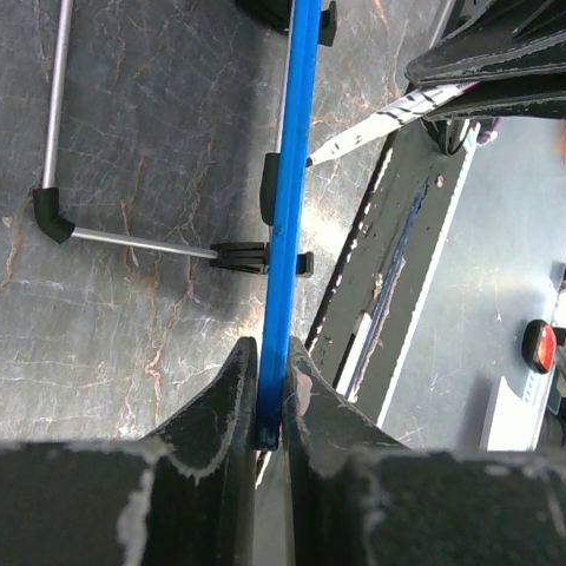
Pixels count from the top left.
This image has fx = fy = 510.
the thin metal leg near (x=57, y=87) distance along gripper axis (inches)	5
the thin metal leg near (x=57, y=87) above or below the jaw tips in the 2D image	above
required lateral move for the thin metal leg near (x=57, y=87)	left
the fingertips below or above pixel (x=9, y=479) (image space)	above
